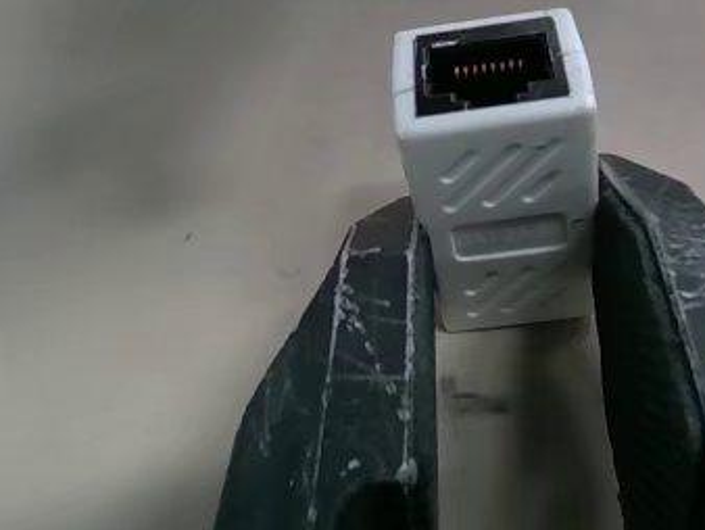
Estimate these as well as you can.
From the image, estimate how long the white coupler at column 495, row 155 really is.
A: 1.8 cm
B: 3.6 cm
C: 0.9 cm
B
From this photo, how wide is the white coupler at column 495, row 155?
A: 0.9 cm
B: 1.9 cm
B
